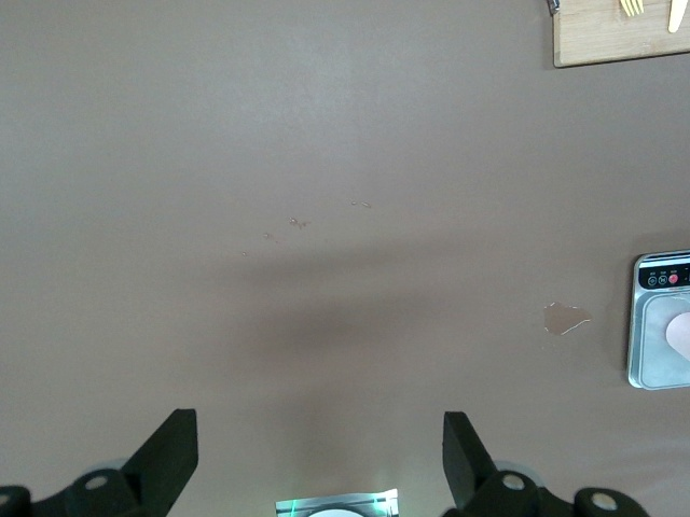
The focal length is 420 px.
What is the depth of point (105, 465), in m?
0.63
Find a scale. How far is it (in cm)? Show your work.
Pixel: (656, 361)
Edge pixels: (658, 253), (658, 389)
Span in the image = 389 - 253 = 136 px
Physical span ≈ 19.8 cm
Depth = focal length × physical span / span in the image = 420 × 19.8 / 136 = 61.1 cm
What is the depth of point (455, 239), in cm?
56.4
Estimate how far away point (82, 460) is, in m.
0.63
